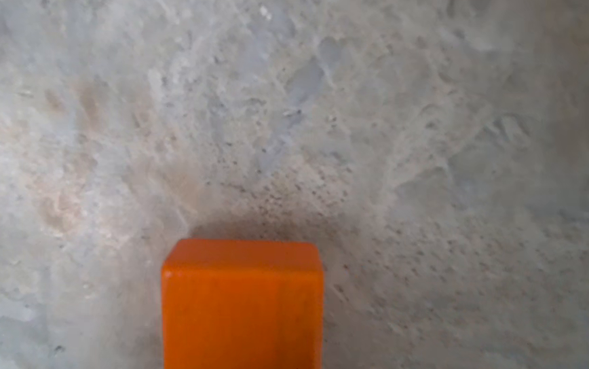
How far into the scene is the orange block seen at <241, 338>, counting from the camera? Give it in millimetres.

82 millimetres

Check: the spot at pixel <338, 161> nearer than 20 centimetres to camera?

yep

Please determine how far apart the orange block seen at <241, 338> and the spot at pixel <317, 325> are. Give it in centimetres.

1.3 centimetres

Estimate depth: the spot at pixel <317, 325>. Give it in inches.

3.3 inches

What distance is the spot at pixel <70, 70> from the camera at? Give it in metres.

0.087 metres

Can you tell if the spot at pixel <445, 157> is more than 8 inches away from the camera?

nope

